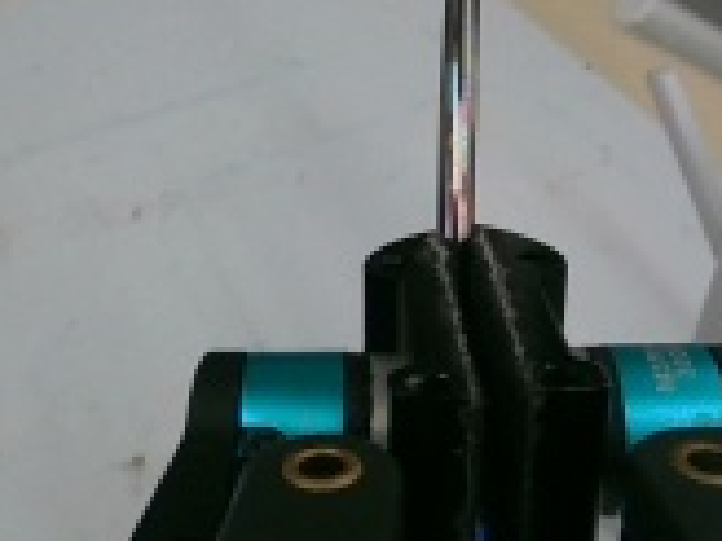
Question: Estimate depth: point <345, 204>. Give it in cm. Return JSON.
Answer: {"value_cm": 36.3}

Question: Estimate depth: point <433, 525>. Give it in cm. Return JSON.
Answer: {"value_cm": 8.2}

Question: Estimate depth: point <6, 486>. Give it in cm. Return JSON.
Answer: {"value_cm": 27.8}

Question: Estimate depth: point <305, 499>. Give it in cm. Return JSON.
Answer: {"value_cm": 6.5}

